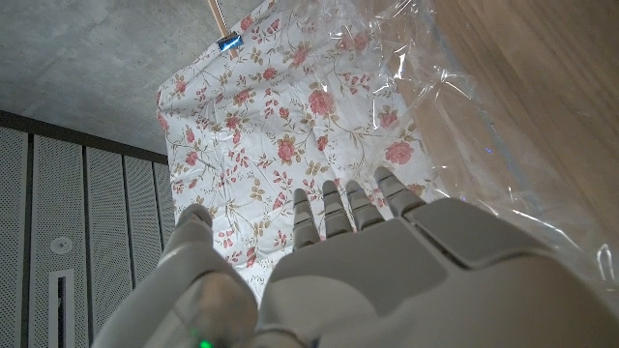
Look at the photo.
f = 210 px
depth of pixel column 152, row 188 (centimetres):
155
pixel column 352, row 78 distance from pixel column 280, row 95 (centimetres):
24
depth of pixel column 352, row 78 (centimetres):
65
